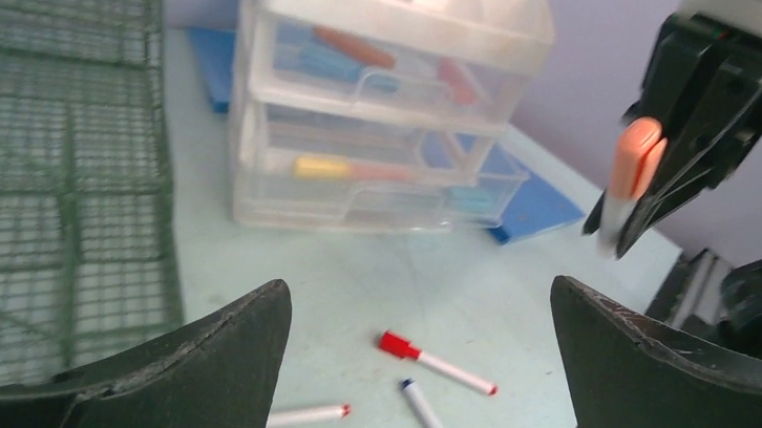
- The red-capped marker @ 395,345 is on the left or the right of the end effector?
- left
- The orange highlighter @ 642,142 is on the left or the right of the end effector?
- right
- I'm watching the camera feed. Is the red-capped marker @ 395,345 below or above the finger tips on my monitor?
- below
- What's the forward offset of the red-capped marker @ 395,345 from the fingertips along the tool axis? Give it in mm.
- 81 millimeters
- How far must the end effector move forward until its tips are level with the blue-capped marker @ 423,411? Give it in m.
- 0.030 meters
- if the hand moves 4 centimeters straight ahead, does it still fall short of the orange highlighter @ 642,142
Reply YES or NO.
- YES
